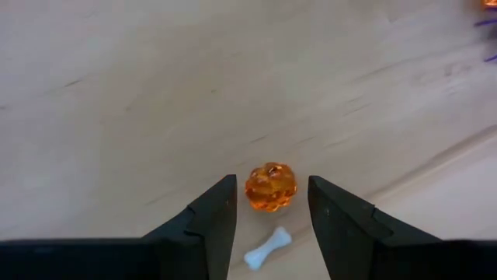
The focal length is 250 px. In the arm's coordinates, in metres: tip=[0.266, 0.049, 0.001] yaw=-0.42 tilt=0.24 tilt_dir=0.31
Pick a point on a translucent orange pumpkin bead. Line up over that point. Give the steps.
Translucent orange pumpkin bead: pixel (270, 187)
Where the gripper would land: (273, 186)
Gap right in the image ≈ -0.001 m
Gap up in the image ≈ 0.001 m
Image right, in the arm's axes = (cos(yaw), sin(yaw)) = (cos(-0.42), sin(-0.42)) = (0.913, -0.408)
Image up, in the arm's axes = (-sin(yaw), cos(yaw)) = (0.408, 0.913)
Move = gap right × image right + gap up × image up = -0.001 × (0.913, -0.408) + 0.001 × (0.408, 0.913) = (-0.001, 0.001) m
Goal = tip + move = (0.266, 0.049) + (-0.001, 0.001) = (0.265, 0.050) m
Length of the move = √((-0.001)² + 0.001²) = 0.001 m
Lined up already (within 0.02 m)? 0.001 < 0.02, so yes
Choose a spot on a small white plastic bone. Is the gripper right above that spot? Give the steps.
Small white plastic bone: pixel (266, 248)
Where the gripper would land: (273, 186)
Gap right in the image ≈ 0.000 m
Gap up in the image ≈ -0.037 m
Image right, in the arm's axes = (cos(yaw), sin(yaw)) = (cos(-0.42), sin(-0.42)) = (0.913, -0.408)
Image up, in the arm's axes = (-sin(yaw), cos(yaw)) = (0.408, 0.913)
Move = gap right × image right + gap up × image up = 0.000 × (0.913, -0.408) + (-0.037) × (0.408, 0.913) = (-0.015, -0.034) m
Goal = tip + move = (0.266, 0.049) + (-0.015, -0.034) = (0.251, 0.015) m
Length of the move = √((-0.015)² + (-0.034)²) = 0.037 m
Lined up (within 0.02 m)? 0.037 ≥ 0.02, so no
